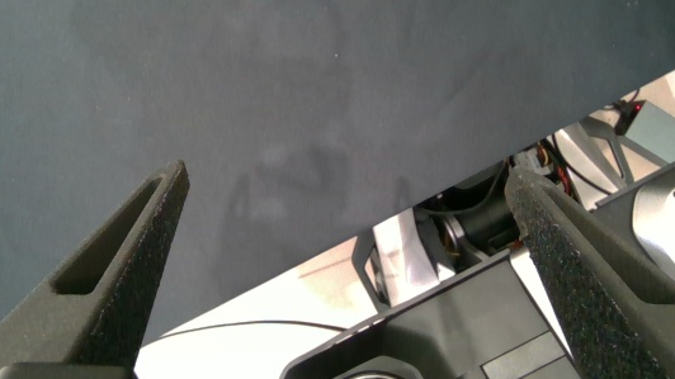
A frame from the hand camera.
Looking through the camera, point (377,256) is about 849 millimetres away.
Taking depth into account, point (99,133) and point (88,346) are 234 millimetres apart.
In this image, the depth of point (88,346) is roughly 65 millimetres.
